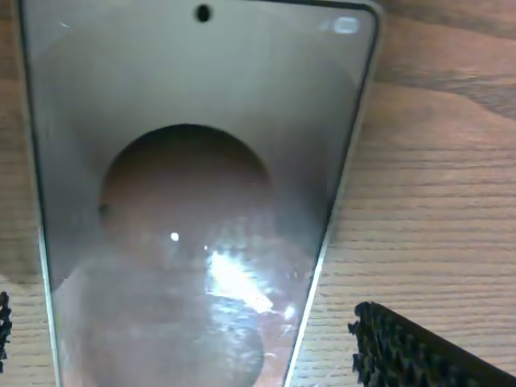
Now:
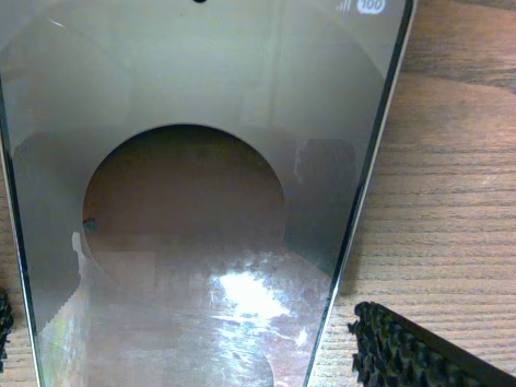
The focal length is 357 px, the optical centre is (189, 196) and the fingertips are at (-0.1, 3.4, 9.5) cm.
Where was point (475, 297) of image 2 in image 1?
[442, 279]
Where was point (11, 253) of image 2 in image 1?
[32, 239]
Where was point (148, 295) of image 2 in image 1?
[153, 273]
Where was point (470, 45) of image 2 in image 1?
[431, 58]
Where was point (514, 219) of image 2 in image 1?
[474, 209]
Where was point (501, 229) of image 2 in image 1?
[463, 217]
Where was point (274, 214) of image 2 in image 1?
[265, 204]
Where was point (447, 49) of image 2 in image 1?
[412, 62]
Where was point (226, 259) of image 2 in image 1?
[223, 242]
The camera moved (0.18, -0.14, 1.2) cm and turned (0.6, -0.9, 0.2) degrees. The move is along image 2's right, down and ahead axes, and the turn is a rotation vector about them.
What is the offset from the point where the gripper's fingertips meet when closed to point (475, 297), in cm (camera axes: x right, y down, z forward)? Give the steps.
In image 1: (442, 279)
Lens distortion: small
With the camera's turn undone = (442, 279) rotated by (-0.6, 0.9, -0.2) degrees = (451, 283)
Disparity in x = 451 − 475 = -24 px
Pixels from centre = 451 − 189 = 262 px
Depth = (focal length × move right − pixels from centre × move ahead) ÷ disparity = (357 × 0.18 − 262 × 1.2) ÷ (-24) = (64.26 − 314.4) ÷ (-24) = -250.14 ÷ (-24) = 10.4 cm
Right of the camera = (x − centre x) × depth ÷ focal length = (475 − 189) × 10.4 ÷ 357 = 8.3 cm
Down from the camera = (y − centre y) × depth ÷ focal length = (297 − 196) × 10.4 ÷ 357 = 2.9 cm
Offset = (right, down, depth) − fingertips = (8.3, 2.9, 10.4) − (-0.1, 3.4, 9.5) = (8.4, -0.5, 0.9) cm
Would closing now pinch that exact spot? no
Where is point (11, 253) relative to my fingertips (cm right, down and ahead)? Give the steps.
In image 1: (32, 239)
Lens distortion: small
With the camera's turn undone = (32, 239) rotated by (-0.6, 0.9, -0.2) degrees = (39, 243)
Disparity in x = 39 − 11 = 28 px
Pixels from centre = 39 − 189 = -150 px
Depth = (focal length × move right − pixels from centre × move ahead) ÷ disparity = (357 × 0.18 − (-150) × 1.2) ÷ 28 = (64.26 − (-180)) ÷ 28 = 244.26 ÷ 28 = 8.7 cm
Right of the camera = (x − centre x) × depth ÷ focal length = (11 − 189) × 8.7 ÷ 357 = -4.3 cm
Down from the camera = (y − centre y) × depth ÷ focal length = (253 − 196) × 8.7 ÷ 357 = 1.4 cm
Offset = (right, down, depth) − fingertips = (-4.3, 1.4, 8.7) − (-0.1, 3.4, 9.5) = (-4.2, -2.0, -0.8) cm
Would closing now pinch that exact spot? no
